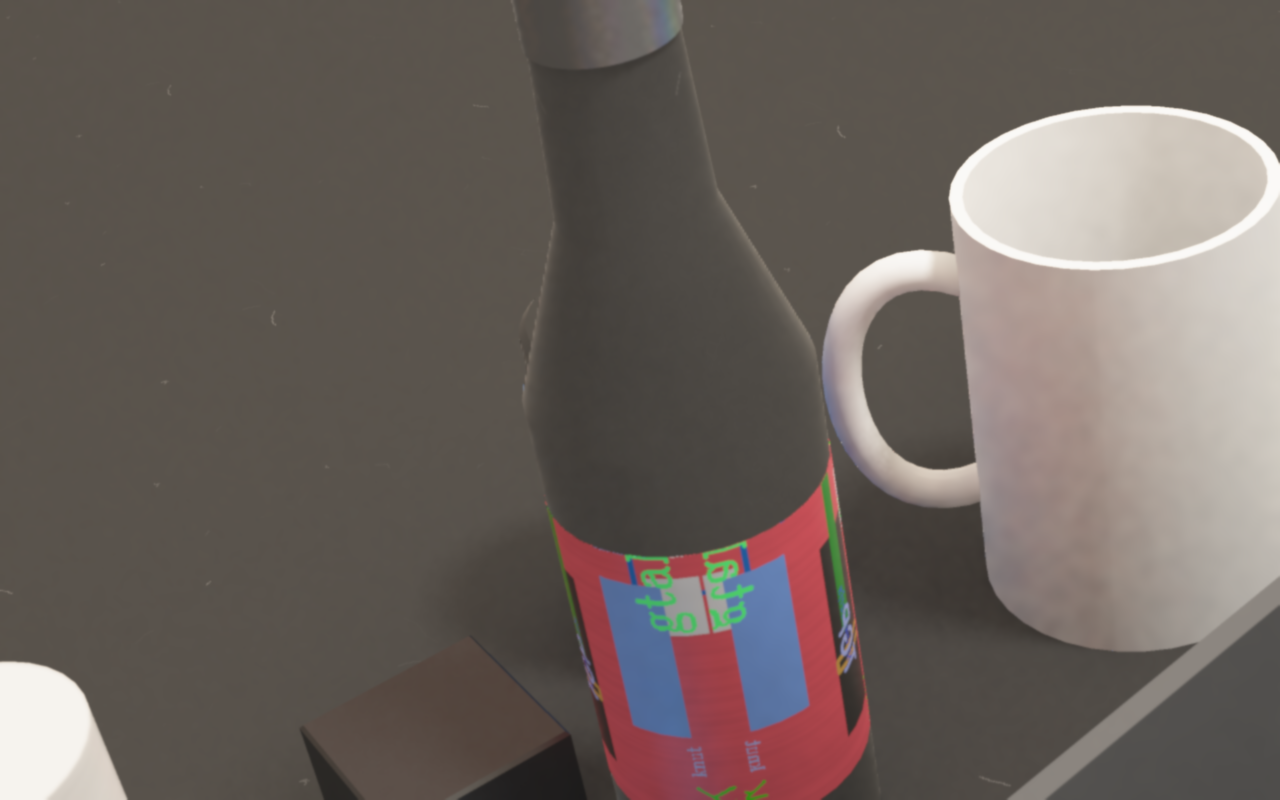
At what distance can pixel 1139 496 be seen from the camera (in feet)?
1.73

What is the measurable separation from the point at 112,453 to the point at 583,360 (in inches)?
13.22

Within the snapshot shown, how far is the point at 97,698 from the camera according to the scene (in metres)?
0.61

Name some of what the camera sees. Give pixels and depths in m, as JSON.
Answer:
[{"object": "mug", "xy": [1103, 371], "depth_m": 0.507}]

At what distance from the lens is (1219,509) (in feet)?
1.75

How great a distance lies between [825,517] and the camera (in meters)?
0.45

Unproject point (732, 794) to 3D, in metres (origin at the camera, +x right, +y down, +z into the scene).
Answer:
(0.020, 0.084, 0.465)

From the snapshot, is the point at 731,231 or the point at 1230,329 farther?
the point at 1230,329

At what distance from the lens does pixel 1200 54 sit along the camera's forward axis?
811mm

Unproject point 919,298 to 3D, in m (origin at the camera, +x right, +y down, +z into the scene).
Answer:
(0.090, -0.033, 0.706)

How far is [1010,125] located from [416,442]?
0.837 ft

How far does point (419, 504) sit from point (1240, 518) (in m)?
0.24

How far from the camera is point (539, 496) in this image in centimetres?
65.2

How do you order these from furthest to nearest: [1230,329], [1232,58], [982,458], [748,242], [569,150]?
[1232,58], [982,458], [1230,329], [748,242], [569,150]

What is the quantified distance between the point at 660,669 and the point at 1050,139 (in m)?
0.19

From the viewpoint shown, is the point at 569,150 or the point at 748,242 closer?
the point at 569,150

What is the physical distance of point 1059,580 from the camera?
55.0cm

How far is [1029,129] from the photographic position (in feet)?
1.80
